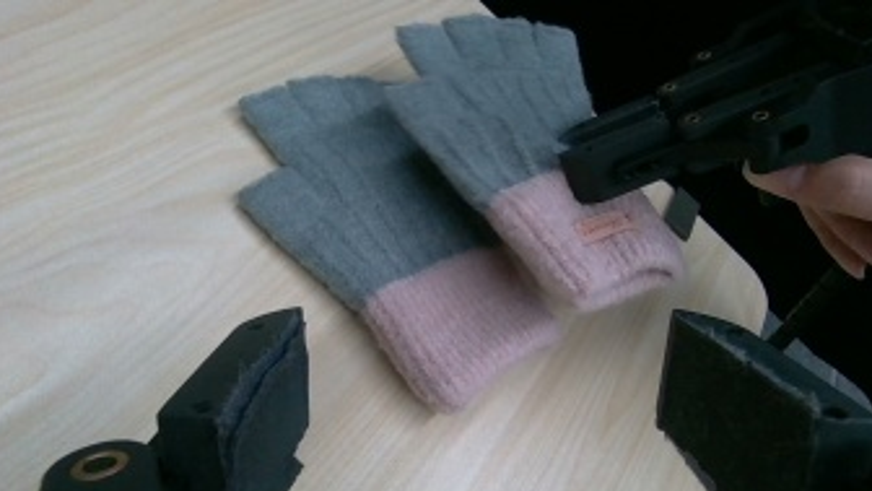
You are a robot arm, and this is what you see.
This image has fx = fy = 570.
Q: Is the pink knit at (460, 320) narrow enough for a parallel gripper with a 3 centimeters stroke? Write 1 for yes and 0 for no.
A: 0
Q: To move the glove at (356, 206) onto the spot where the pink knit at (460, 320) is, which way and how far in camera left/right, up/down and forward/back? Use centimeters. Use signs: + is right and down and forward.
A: [4.2, 4.6, -1.2]
